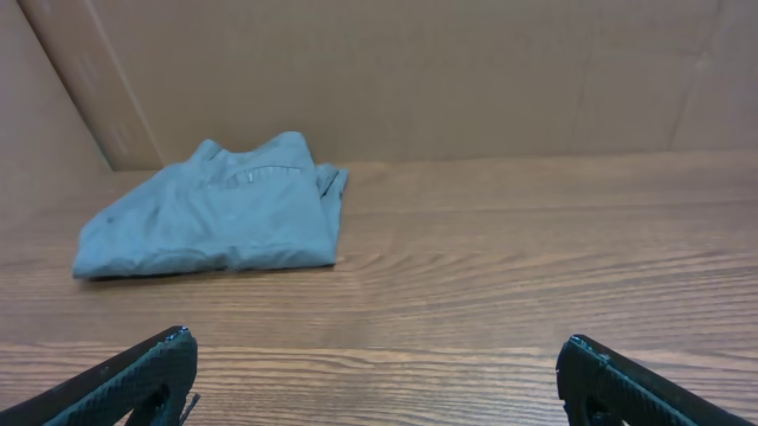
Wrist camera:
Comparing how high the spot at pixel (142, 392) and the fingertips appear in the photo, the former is lower.
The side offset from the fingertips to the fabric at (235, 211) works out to 166 mm left.
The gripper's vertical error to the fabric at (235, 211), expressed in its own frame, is 118 mm down.
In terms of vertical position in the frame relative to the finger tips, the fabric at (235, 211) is further up.
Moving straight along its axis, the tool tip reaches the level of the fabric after 325 mm.
